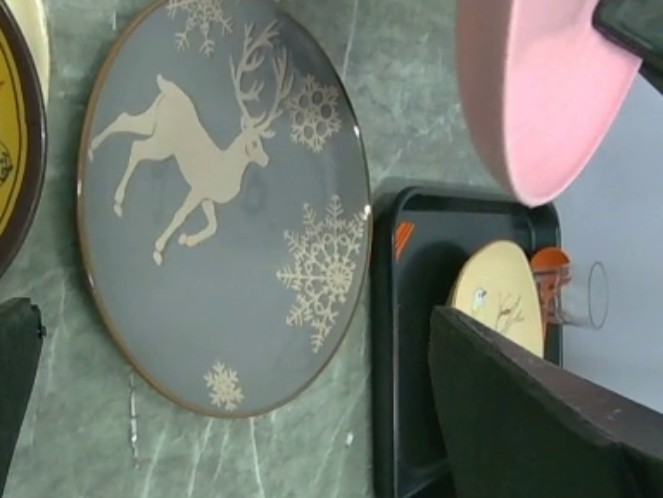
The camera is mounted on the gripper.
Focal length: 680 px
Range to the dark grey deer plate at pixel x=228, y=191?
34.4 cm.
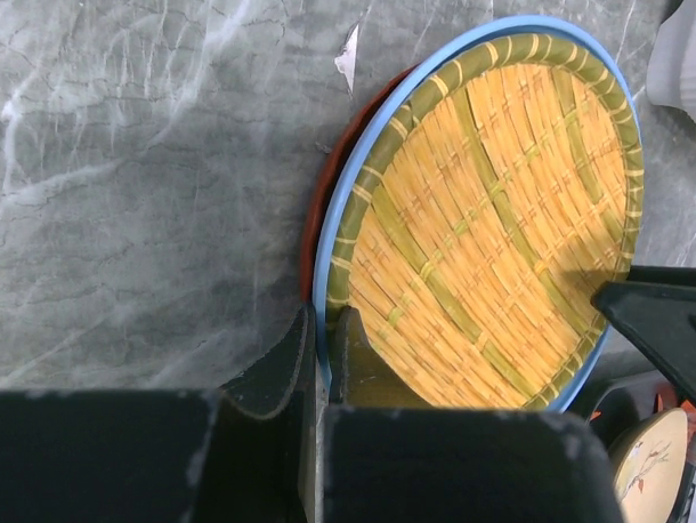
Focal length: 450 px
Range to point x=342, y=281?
14.3 cm.
